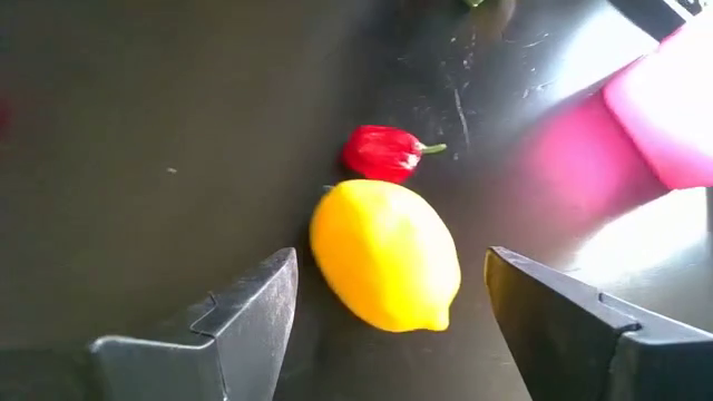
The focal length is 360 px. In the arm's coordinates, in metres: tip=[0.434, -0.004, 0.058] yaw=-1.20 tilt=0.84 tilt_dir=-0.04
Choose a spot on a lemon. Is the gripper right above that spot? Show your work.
Lemon: pixel (386, 256)
Spot straight below the gripper: (355, 280)
Offset right in the image ~ 0.007 m
Offset up in the image ~ 0.008 m
Image right, in the arm's axes = (cos(yaw), sin(yaw)) = (cos(-1.20), sin(-1.20)) = (0.362, -0.932)
Image up, in the arm's axes = (-sin(yaw), cos(yaw)) = (0.932, 0.362)
Move = offset right * image right + offset up * image up = 0.007 * (0.362, -0.932) + 0.008 * (0.932, 0.362) = (0.010, -0.004) m
Goal = tip + move = (0.434, -0.004) + (0.010, -0.004) = (0.444, -0.008) m
Distance to move = sqrt(0.010**2 + (-0.004)**2) = 0.011 m
Lined up (within 0.02 m)? 0.011 < 0.02, so yes
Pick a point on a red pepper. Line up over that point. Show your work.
Red pepper: pixel (382, 150)
Spot straight below the gripper: (355, 280)
Offset right in the image ~ 0.017 m
Offset up in the image ~ 0.065 m
Image right, in the arm's axes = (cos(yaw), sin(yaw)) = (cos(-1.20), sin(-1.20)) = (0.362, -0.932)
Image up, in the arm's axes = (-sin(yaw), cos(yaw)) = (0.932, 0.362)
Move = offset right * image right + offset up * image up = 0.017 * (0.362, -0.932) + 0.065 * (0.932, 0.362) = (0.067, 0.008) m
Goal = tip + move = (0.434, -0.004) + (0.067, 0.008) = (0.501, 0.004) m
Distance to move = sqrt(0.067**2 + 0.008**2) = 0.067 m
Already lined up (within 0.02 m)? 0.067 >= 0.02, so no
